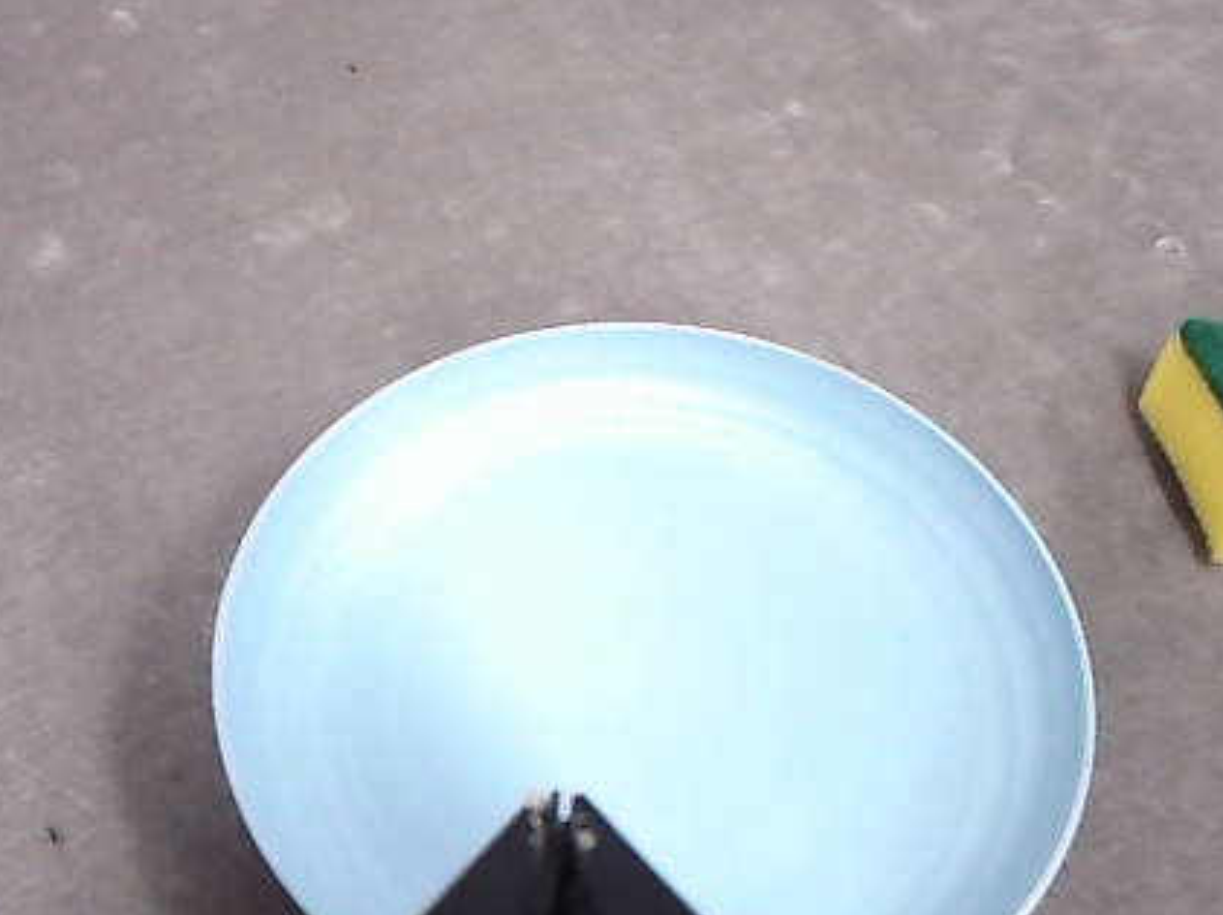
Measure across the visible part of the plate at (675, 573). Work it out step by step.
True size ≈ 20.3 cm
Opposite edges: (222, 599), (1090, 729)
Size in pixels = √((1090 - 222)² + (729 - 599)²) = 878 px
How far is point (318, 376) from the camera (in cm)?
38.6
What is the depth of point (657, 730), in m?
0.316
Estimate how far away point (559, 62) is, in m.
0.480
